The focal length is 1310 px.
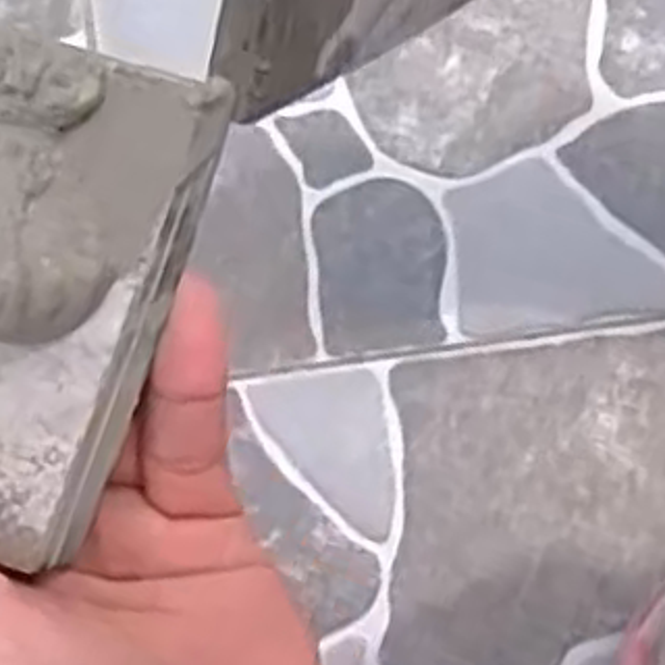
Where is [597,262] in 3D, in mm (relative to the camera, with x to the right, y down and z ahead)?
(100, -26, 510)

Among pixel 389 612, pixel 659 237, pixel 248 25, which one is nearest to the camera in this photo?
pixel 248 25

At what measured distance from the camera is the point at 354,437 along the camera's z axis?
0.481 metres

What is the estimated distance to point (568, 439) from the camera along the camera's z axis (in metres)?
0.490

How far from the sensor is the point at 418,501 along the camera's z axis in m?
0.473

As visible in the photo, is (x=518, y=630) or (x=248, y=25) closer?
(x=248, y=25)

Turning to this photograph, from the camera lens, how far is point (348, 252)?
50.2 cm

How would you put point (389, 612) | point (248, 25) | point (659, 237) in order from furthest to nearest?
point (659, 237)
point (389, 612)
point (248, 25)

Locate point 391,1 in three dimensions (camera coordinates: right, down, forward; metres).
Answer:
(0.014, -0.078, 0.312)

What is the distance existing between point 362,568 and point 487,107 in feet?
0.621

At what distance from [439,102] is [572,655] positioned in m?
0.216

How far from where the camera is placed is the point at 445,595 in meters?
0.467

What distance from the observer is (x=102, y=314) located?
23.2 centimetres

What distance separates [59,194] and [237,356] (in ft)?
0.857

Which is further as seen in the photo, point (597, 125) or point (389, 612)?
point (597, 125)

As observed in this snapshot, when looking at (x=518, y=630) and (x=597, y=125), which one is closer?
(x=518, y=630)

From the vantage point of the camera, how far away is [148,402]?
0.828 ft

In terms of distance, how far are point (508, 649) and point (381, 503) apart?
6.7 centimetres

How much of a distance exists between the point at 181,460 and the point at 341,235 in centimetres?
25.6

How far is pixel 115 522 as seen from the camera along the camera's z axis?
0.262 meters

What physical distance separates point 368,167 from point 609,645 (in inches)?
7.77

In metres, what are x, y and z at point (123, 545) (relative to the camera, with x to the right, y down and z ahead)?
(-0.042, 0.043, 0.261)

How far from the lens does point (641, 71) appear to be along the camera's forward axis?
0.537 metres
